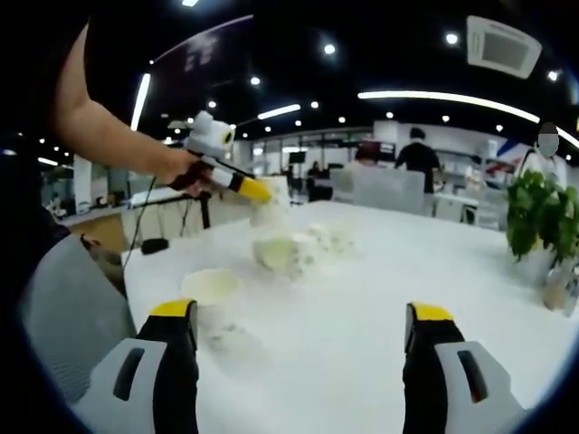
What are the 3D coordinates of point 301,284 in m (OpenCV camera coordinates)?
(0.006, 0.122, 0.352)

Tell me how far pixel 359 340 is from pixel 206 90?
0.807 m

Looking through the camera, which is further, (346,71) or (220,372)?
(346,71)

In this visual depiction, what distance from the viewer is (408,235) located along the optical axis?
621mm

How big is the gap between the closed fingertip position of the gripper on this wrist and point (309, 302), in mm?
189

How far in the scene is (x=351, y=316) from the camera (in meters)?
0.260

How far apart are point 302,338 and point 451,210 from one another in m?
2.855

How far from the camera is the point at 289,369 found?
0.558ft

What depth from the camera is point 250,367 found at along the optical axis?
168mm

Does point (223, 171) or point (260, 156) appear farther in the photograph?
point (260, 156)

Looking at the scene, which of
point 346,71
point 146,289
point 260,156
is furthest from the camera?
point 260,156

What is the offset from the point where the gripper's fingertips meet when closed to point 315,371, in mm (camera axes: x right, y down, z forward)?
(8, 115, 39)

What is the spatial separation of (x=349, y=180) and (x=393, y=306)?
2247 millimetres

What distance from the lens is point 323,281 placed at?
0.360 m

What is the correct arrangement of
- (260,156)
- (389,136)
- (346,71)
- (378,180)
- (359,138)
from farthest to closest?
(260,156) > (359,138) > (389,136) > (346,71) > (378,180)

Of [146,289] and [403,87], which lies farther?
[403,87]

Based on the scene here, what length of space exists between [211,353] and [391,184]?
3.803ft

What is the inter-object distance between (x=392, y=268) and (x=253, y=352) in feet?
1.134

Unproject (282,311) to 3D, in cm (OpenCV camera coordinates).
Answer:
(-2.5, 14.2, 27.5)

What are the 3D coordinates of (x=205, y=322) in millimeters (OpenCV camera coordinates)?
(-100, 110, 168)

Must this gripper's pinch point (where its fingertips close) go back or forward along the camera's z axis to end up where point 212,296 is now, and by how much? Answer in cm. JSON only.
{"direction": "forward", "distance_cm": 6.7}

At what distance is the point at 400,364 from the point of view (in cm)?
15.8

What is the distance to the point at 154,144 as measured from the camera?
254 millimetres

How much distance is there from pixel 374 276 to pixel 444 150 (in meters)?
4.999

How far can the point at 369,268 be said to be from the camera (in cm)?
40.4

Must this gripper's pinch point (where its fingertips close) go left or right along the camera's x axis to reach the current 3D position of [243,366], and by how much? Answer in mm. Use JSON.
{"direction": "left", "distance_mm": 75}

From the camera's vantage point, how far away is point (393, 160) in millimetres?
2779
